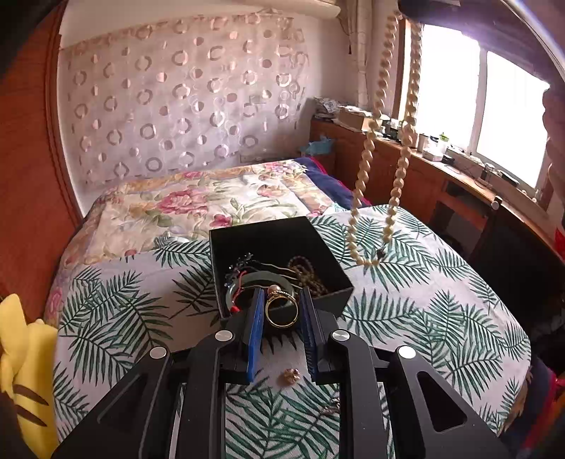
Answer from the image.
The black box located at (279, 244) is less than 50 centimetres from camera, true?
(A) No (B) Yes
(B) Yes
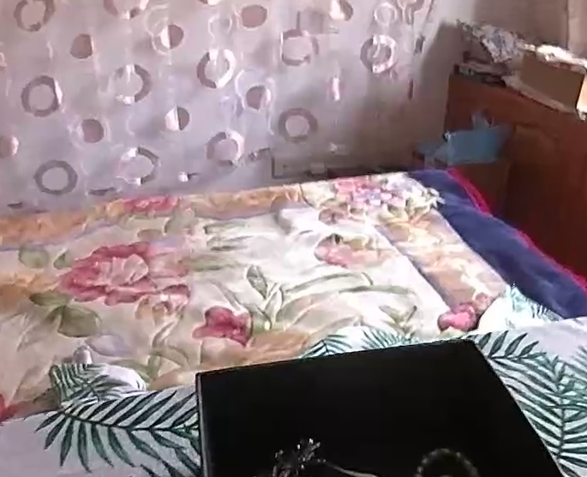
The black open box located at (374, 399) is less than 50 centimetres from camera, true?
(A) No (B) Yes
(B) Yes
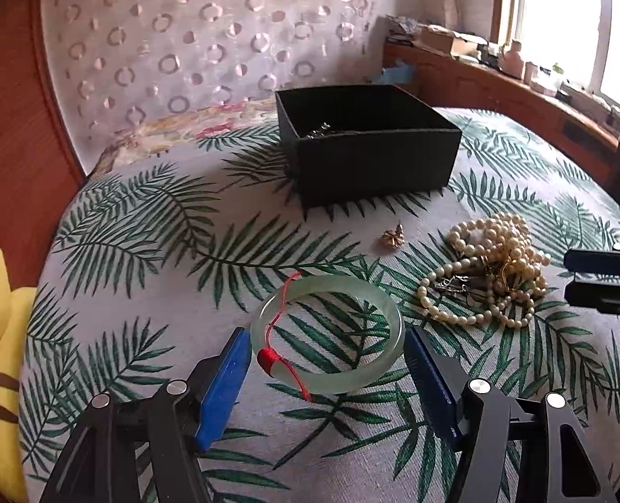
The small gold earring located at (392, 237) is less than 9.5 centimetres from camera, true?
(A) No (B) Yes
(A) No
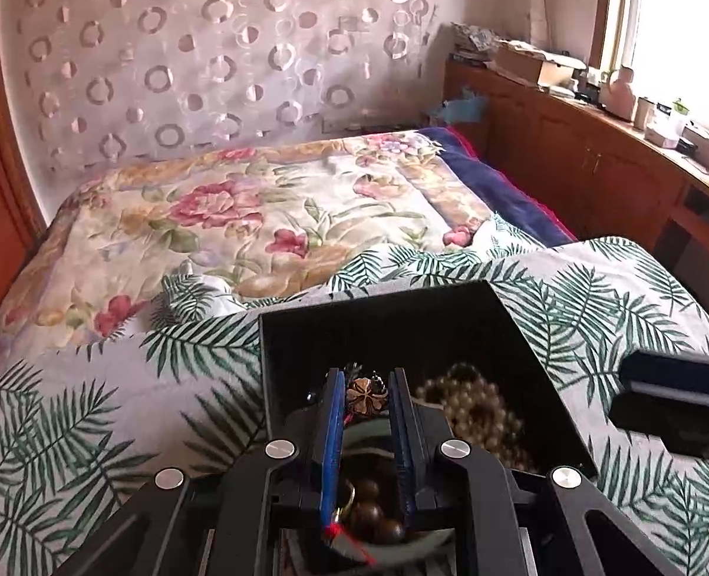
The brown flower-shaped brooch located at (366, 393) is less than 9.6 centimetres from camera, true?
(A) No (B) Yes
(A) No
